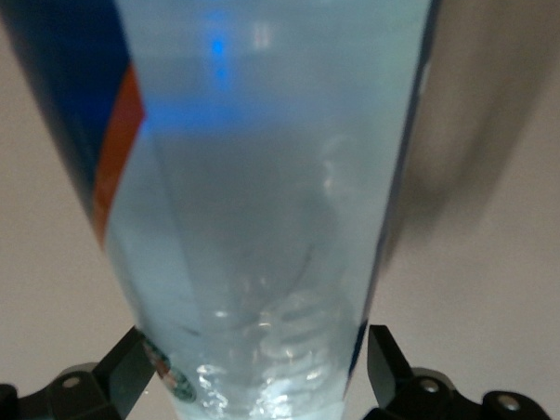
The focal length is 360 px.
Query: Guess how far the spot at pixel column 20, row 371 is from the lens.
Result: About 24 cm from the camera.
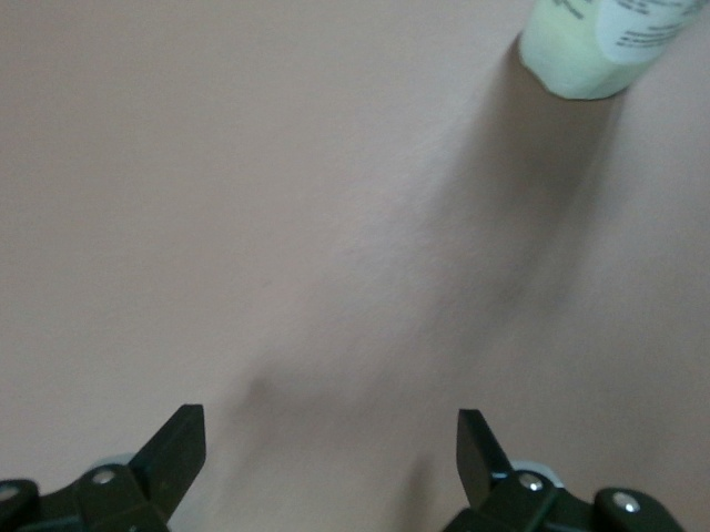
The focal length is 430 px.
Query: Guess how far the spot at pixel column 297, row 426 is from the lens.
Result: About 19 cm from the camera.
